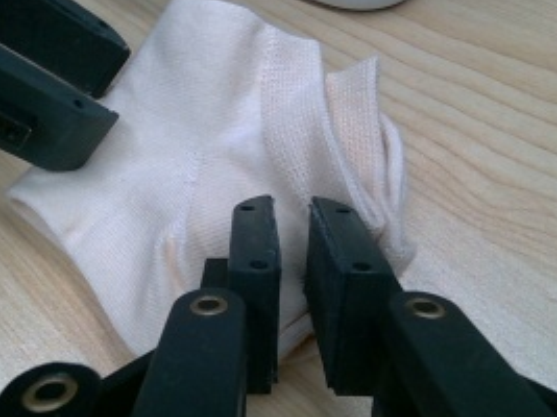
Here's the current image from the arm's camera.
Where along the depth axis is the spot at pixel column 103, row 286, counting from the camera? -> The depth is 96 millimeters.
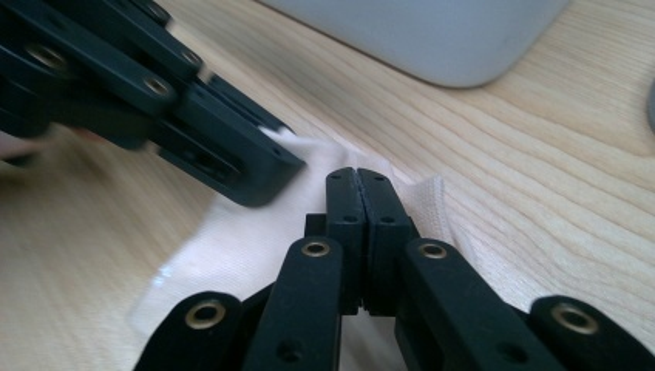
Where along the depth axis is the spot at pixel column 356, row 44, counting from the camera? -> The depth is 170 millimeters.
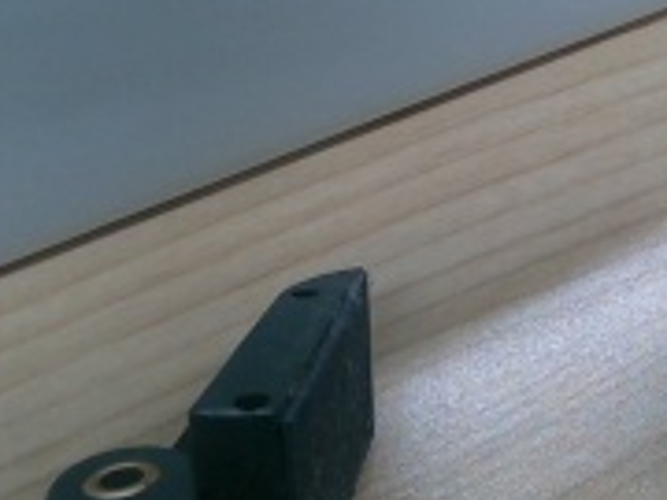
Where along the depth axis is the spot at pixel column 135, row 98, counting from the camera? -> The depth is 111 millimeters.
